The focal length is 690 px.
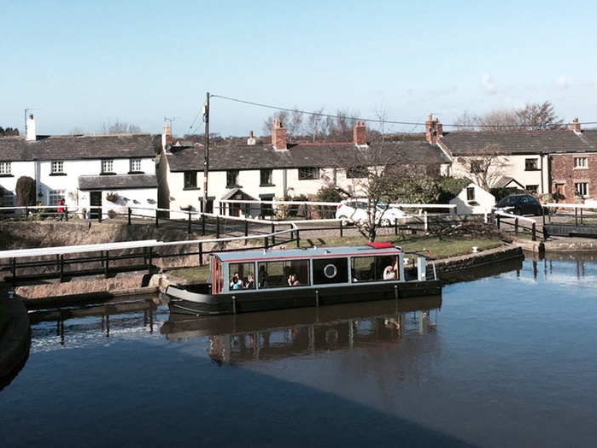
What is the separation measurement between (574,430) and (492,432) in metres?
1.37

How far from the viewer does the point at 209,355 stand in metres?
16.2

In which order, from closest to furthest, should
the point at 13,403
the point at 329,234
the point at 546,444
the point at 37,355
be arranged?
the point at 546,444
the point at 13,403
the point at 37,355
the point at 329,234

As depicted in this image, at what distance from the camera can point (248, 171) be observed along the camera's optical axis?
1763 inches

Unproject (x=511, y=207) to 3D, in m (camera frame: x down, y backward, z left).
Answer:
(-0.90, -37.57, -11.47)

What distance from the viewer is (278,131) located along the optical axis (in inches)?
1854

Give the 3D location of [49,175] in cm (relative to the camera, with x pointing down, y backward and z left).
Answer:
(-296, -4238, 1526)

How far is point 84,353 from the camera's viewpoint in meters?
16.5

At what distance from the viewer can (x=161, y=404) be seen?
12918mm

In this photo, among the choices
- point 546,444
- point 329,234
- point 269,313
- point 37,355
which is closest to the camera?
point 546,444

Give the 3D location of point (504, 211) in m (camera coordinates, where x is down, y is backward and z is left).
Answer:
(-0.66, -37.41, -11.05)

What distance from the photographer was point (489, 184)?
4873 cm

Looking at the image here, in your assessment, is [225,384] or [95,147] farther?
[95,147]

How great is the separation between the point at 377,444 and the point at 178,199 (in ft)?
110

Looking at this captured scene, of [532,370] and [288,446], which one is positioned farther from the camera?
[532,370]

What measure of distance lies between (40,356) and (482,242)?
19.7m

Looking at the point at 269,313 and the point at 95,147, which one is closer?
the point at 269,313

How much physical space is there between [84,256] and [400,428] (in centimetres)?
2134

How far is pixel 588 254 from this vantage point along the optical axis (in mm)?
30511

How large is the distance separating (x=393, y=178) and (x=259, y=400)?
20.2 m

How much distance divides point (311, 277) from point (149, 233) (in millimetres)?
12893

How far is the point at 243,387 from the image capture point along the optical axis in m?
13.8

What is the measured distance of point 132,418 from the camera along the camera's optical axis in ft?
40.3
